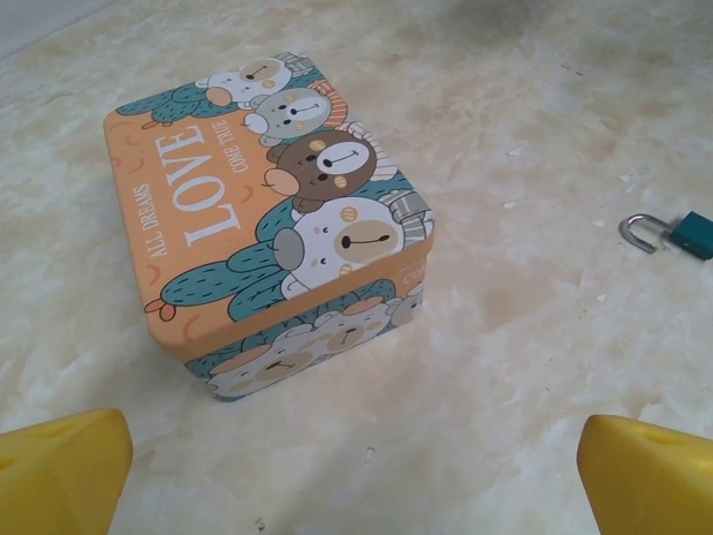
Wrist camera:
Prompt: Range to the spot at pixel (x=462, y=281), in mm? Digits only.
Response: 265

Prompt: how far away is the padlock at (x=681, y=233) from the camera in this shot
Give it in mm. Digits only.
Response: 262

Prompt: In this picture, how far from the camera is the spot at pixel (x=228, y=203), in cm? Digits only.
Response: 21.2

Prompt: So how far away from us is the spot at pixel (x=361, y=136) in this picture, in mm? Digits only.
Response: 234

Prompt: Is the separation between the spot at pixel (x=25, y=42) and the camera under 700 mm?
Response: yep

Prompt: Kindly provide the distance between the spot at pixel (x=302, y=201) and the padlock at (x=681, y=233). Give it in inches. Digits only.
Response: 8.6

